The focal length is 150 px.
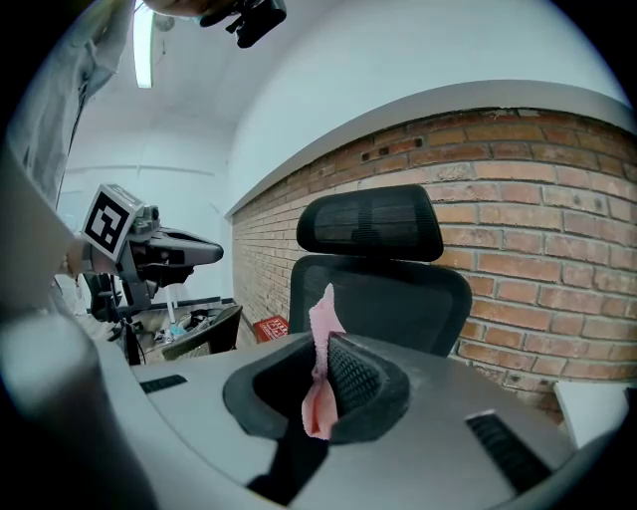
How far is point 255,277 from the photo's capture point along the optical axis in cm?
140.8

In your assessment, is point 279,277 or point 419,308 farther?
point 279,277

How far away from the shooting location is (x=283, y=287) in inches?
39.45

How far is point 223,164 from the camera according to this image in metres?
2.076

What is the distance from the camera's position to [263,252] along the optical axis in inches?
48.84

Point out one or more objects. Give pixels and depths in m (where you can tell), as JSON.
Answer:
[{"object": "chair", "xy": [383, 264], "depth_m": 0.432}, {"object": "cloth", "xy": [322, 321]}]

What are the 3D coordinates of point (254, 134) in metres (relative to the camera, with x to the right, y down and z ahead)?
(-0.633, -1.129, 1.120)

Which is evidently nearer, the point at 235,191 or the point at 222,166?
the point at 235,191

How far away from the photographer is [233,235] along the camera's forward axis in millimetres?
2174

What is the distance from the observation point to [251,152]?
1126 mm

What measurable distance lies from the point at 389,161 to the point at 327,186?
0.307 metres

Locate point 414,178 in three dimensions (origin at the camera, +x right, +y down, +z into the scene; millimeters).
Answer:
(296, -245, 406)

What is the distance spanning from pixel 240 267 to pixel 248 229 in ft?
1.917

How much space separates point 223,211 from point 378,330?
2.626 m

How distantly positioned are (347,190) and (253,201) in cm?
122.2

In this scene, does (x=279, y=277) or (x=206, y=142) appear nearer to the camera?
(x=279, y=277)

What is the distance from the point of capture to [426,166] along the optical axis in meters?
0.374

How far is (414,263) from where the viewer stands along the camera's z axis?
1.268ft
